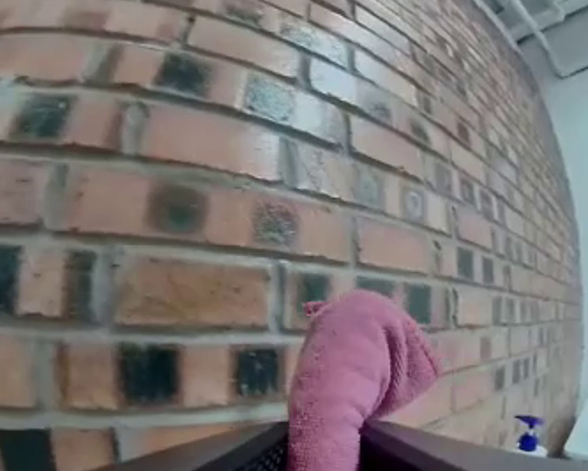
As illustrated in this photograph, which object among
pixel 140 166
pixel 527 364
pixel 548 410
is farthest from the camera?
pixel 548 410

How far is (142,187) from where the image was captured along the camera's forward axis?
184mm

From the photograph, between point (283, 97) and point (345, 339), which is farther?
point (283, 97)

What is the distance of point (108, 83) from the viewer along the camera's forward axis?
188mm

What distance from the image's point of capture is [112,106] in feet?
0.610

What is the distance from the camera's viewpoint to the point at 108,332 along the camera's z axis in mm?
151

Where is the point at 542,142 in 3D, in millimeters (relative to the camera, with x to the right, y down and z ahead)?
(913, -408, 779)

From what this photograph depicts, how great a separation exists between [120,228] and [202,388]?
12.7 cm

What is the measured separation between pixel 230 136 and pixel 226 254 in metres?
0.100

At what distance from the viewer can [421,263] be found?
0.291m

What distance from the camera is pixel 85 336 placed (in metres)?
0.144

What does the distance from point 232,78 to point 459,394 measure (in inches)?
18.09

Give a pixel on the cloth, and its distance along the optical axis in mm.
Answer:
(341, 450), 68 mm

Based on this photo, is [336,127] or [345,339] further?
[336,127]

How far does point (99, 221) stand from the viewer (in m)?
0.166

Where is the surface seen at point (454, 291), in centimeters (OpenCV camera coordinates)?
(21.3, 6.8, 31.2)

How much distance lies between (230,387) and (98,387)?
9.4 cm

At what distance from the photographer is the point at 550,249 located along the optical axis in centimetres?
57.0
